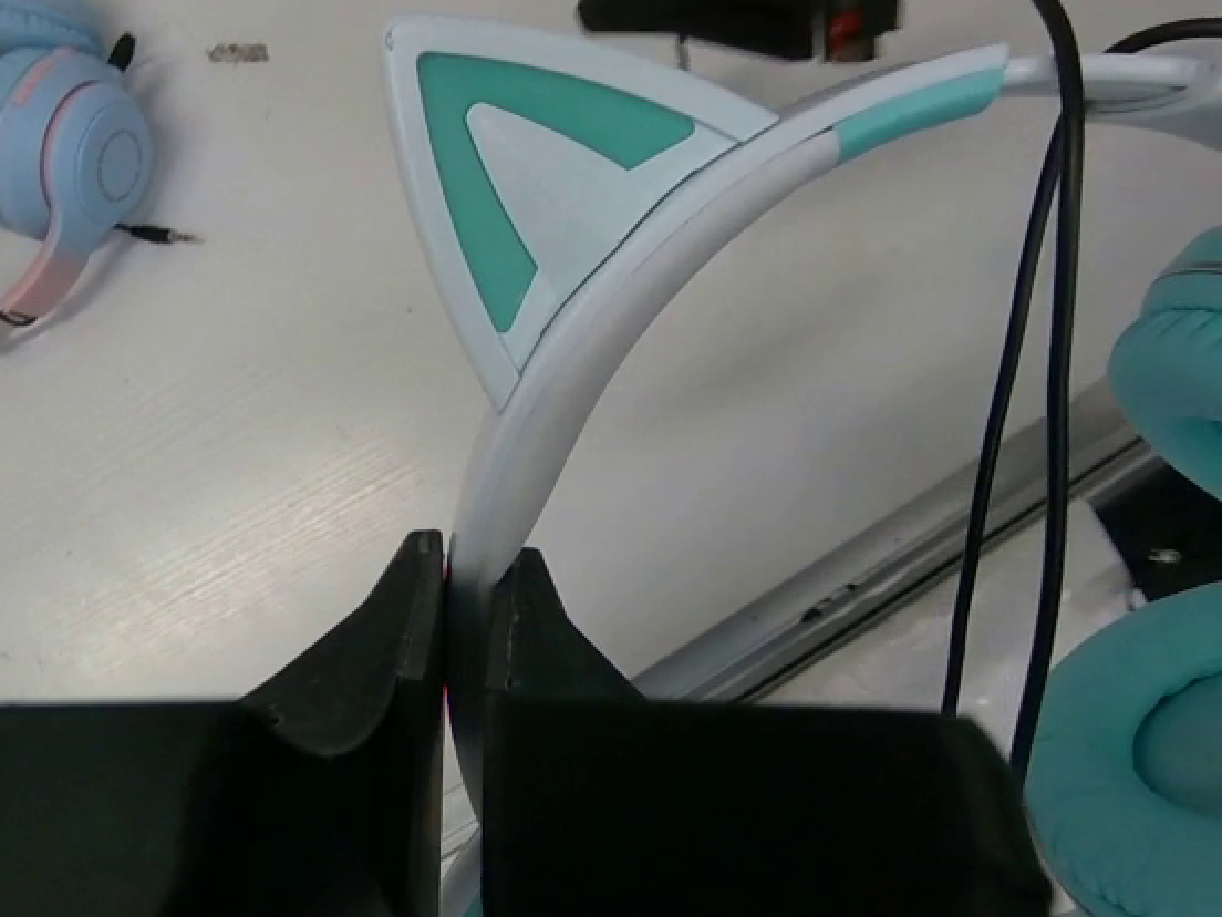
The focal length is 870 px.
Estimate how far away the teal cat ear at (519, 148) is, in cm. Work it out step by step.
Actual size ≈ 4.0 cm
Edges: (391, 26), (618, 244)
Size in pixels = √((618 − 391)² + (244 − 26)²) = 315 px
Depth = focal length × actual size ÷ size in pixels = 870 × 4.0 ÷ 315 = 11.0 cm
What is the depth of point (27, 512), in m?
0.432
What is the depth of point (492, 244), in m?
0.117
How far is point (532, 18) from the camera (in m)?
0.464
